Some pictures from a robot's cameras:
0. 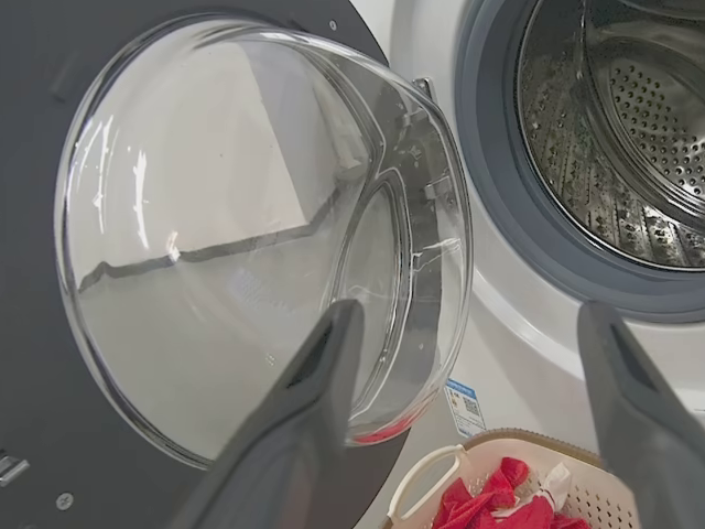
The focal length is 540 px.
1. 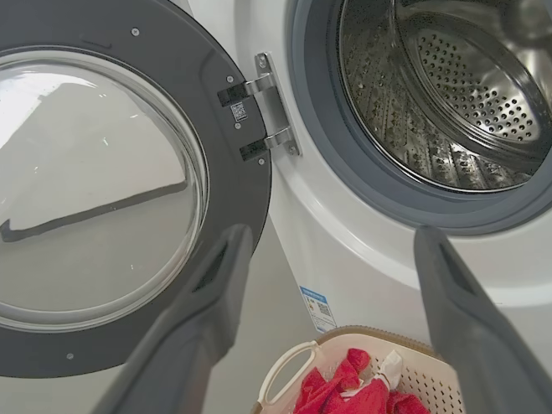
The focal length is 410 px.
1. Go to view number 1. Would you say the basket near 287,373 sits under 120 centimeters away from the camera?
yep
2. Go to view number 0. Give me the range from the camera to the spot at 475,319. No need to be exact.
The spot at 475,319 is at a depth of 58 centimeters.
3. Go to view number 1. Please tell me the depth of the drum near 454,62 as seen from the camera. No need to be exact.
The drum near 454,62 has a depth from the camera of 62 centimeters.
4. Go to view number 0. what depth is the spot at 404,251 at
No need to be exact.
The estimated depth of the spot at 404,251 from the camera is 38 centimeters.
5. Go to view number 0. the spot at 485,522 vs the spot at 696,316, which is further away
Of the pair the spot at 485,522 and the spot at 696,316, the one farther out is the spot at 485,522.
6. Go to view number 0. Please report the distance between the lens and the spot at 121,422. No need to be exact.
From the lens, the spot at 121,422 is about 26 centimeters away.
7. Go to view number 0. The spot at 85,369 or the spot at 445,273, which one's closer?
The nearer to the camera, of the spot at 445,273 and the spot at 85,369, is the spot at 85,369.
